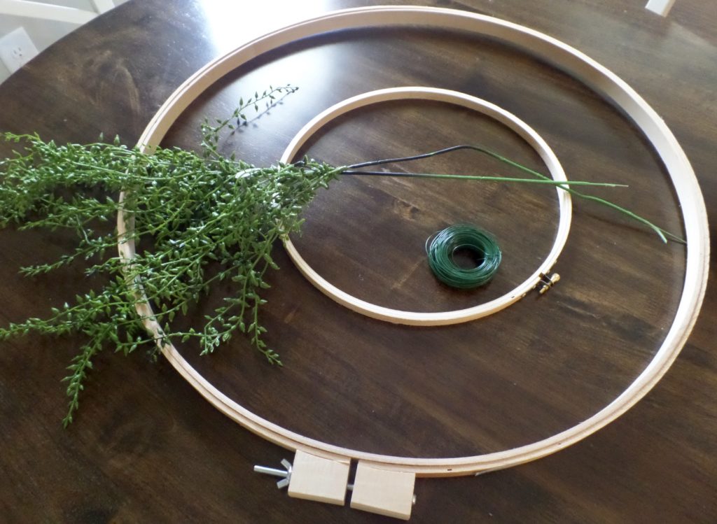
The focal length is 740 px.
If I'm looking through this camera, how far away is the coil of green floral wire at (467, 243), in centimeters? 71.0 centimeters
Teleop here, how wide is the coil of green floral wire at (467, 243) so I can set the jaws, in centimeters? 7.1 centimeters
